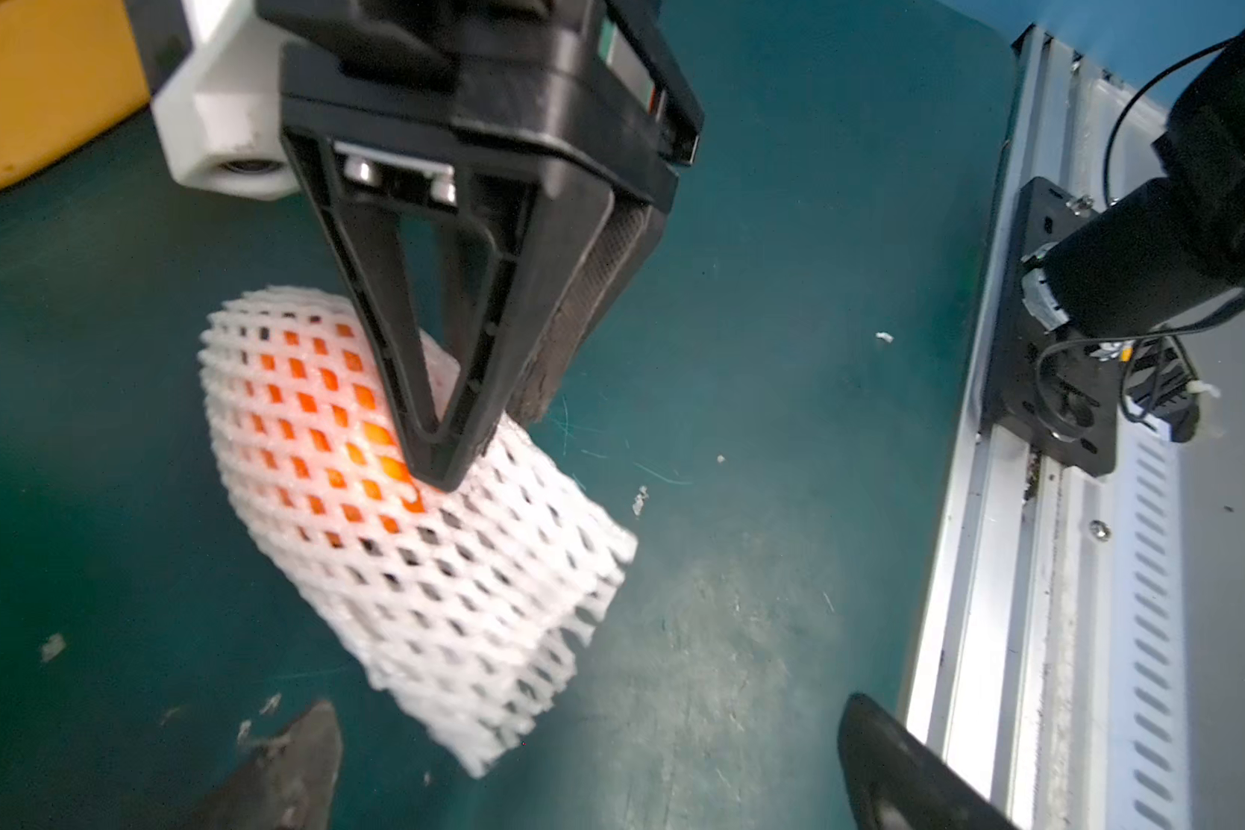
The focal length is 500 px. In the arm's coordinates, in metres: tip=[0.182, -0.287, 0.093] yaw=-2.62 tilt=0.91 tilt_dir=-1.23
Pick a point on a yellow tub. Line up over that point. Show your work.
Yellow tub: pixel (8, 51)
Spot straight below the gripper: (536, 673)
Offset right in the image ≈ -0.169 m
Offset up in the image ≈ 0.159 m
Image right, in the arm's axes = (cos(yaw), sin(yaw)) = (cos(-2.62), sin(-2.62)) = (-0.867, -0.498)
Image up, in the arm's axes = (-sin(yaw), cos(yaw)) = (0.498, -0.867)
Move = offset right × image right + offset up × image up = -0.169 × (-0.867, -0.498) + 0.159 × (0.498, -0.867) = (0.226, -0.054) m
New position = tip + move = (0.182, -0.287) + (0.226, -0.054) = (0.408, -0.341) m
Length of the move = √(0.226² + (-0.054)²) = 0.232 m
Lined up before the move (within 0.02 m)? 0.232 ≥ 0.02, so no
